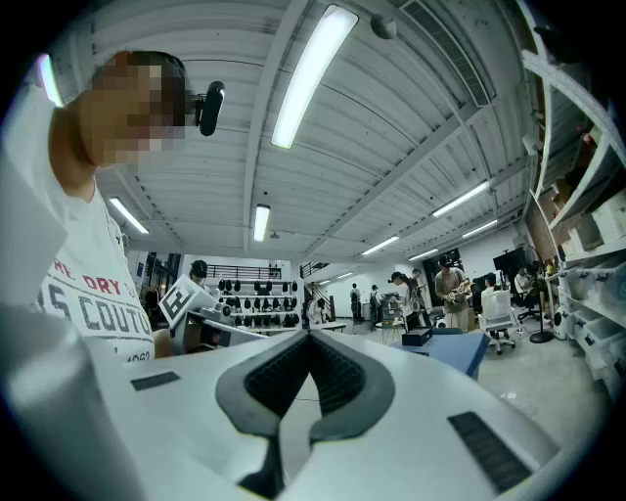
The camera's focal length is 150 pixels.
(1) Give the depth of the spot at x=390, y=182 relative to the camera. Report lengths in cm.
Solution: About 188.9 cm from the camera.
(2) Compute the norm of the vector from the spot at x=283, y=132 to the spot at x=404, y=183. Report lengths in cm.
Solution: I get 210.1 cm.
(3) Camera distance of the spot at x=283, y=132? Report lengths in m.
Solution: Close to 1.035 m.
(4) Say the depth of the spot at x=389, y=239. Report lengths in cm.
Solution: Looks like 320.0 cm.
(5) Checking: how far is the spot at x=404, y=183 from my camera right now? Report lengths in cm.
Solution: About 211.6 cm from the camera.
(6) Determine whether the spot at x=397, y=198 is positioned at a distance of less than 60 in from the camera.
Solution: No
